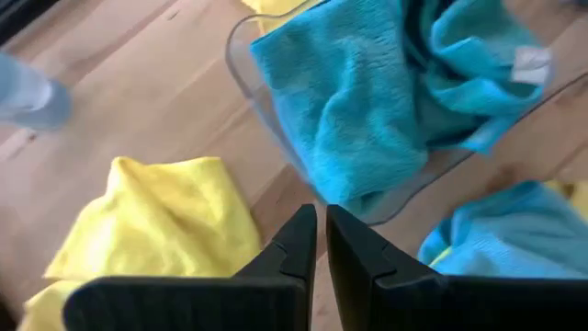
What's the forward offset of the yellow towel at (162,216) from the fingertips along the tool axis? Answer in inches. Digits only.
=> 5.5
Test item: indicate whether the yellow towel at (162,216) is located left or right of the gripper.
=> left
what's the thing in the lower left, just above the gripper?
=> It's a crumpled yellow cloth that looks like a small towel.
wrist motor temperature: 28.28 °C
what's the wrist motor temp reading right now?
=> The wrist motor temperature reads 28.28 °C.
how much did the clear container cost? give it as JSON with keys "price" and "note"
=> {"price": null, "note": "can't tell the price from a photo"}
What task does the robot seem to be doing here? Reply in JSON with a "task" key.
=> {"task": "picking up or sorting small cloths around a clear container"}
